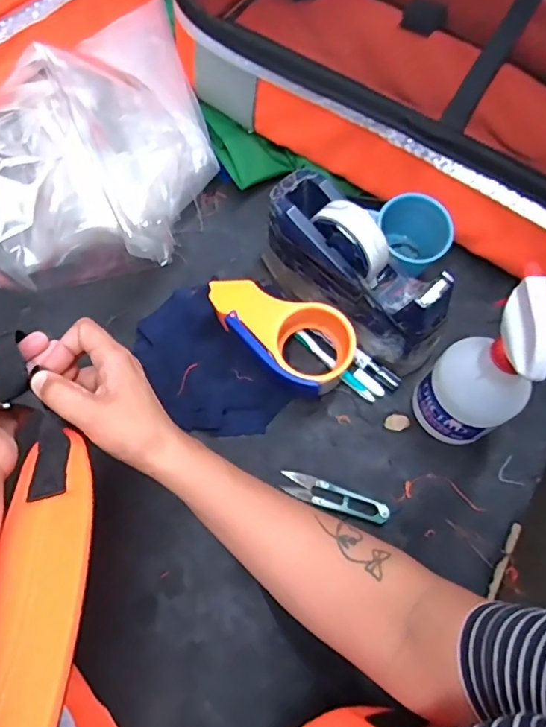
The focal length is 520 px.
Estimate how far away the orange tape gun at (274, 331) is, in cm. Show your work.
Edges: (210, 282), (347, 370)
Physical size ≈ 16.3 cm
Apparent size = √((347 - 210)² + (370 - 282)²) = 163 px
Distance = focal length × physical size / apparent size = 520 × 16.3 / 163 = 52.0 cm
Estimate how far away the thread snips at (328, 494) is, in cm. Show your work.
Edges: (280, 472), (390, 514)
Physical size ≈ 11.1 cm
Apparent size = √((390 - 280)² + (514 - 472)²) = 118 px
Distance = focal length × physical size / apparent size = 520 × 11.1 / 118 = 48.9 cm
